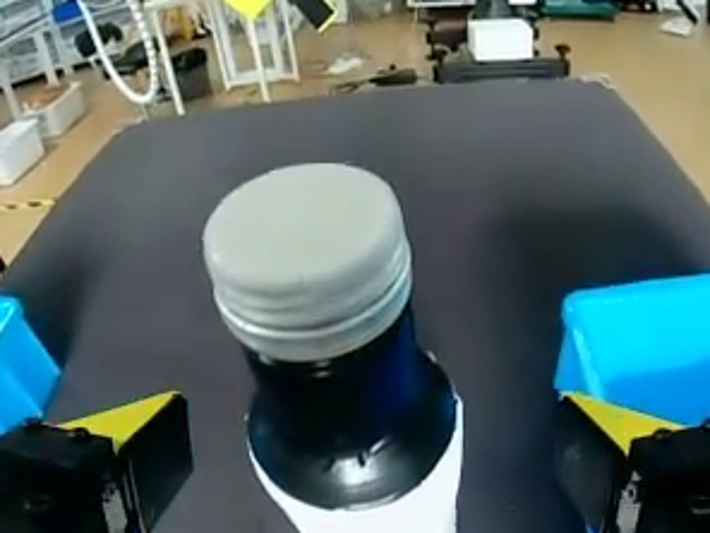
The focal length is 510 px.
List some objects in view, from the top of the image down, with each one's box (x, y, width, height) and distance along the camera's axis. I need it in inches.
black trash can: [170, 48, 41, 53], 100.8 in
white storage bin: [26, 84, 60, 58], 99.6 in

